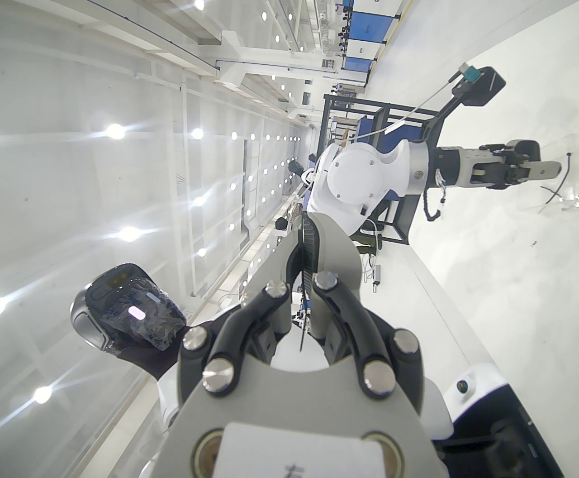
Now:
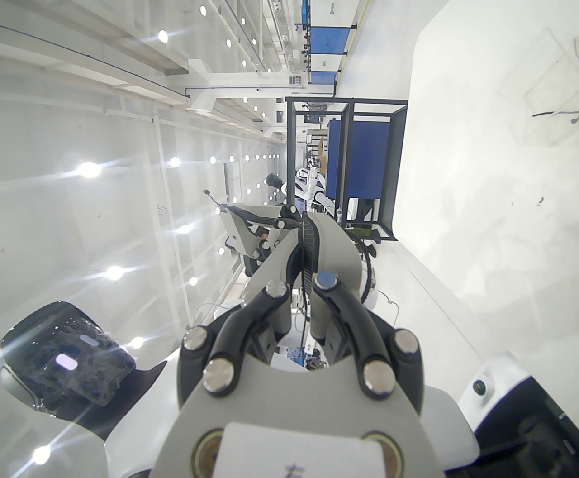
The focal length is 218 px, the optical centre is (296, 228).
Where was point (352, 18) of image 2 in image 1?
[396, 8]
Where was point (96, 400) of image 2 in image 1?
[158, 345]
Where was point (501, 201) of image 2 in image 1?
[506, 236]
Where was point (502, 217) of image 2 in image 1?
[504, 248]
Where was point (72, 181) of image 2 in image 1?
[99, 141]
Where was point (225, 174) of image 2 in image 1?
[245, 152]
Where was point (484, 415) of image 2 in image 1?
[463, 410]
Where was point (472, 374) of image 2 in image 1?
[457, 374]
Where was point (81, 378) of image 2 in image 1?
[148, 327]
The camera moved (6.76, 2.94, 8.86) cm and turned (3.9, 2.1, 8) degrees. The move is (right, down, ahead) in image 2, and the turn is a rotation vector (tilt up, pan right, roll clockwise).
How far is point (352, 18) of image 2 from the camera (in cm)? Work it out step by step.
Match in image 1: (396, 8)
Lens distortion: too large to triangulate
Depth by eye ≈ 408.1 cm
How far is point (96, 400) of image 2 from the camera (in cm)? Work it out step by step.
Match in image 1: (158, 345)
Lens distortion: too large to triangulate
Depth by eye ≈ 32.1 cm
